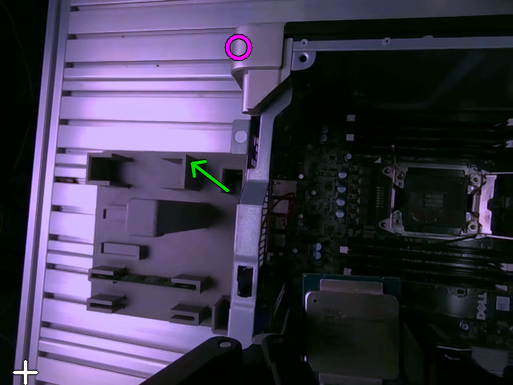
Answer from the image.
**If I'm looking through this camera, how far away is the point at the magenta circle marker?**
Looks like 19.3 centimetres.

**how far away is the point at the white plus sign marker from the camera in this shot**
Somewhere near 36.4 centimetres.

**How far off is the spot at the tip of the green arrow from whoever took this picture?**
Around 31.7 centimetres.

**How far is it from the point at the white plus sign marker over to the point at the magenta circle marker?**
Roughly 42.4 centimetres.

